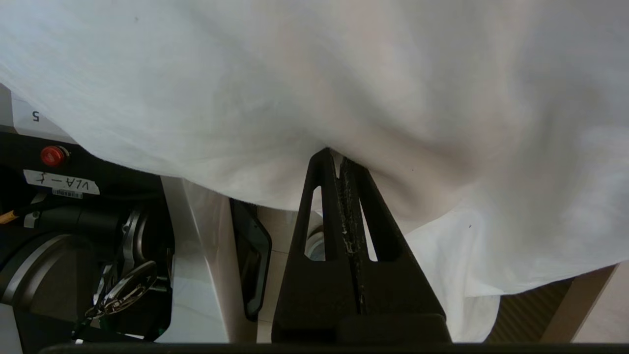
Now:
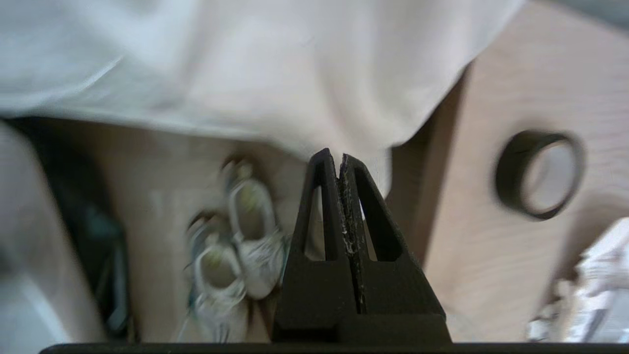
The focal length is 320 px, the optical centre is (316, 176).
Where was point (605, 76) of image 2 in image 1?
out of view
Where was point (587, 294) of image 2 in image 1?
out of view
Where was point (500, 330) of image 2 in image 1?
out of view
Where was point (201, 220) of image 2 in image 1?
[321, 230]
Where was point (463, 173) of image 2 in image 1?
[605, 319]
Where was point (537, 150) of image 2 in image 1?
out of view
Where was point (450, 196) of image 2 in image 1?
[585, 336]
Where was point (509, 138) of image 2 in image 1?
out of view
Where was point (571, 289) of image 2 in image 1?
out of view
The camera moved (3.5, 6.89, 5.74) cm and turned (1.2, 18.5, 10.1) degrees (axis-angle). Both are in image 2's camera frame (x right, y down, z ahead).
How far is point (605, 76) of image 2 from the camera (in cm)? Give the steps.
Same point in image 1: out of view, so can't triangulate
Depth ≈ 21.7 cm
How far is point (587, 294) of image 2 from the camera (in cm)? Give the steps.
Same point in image 1: out of view, so can't triangulate
Depth ≈ 26.2 cm
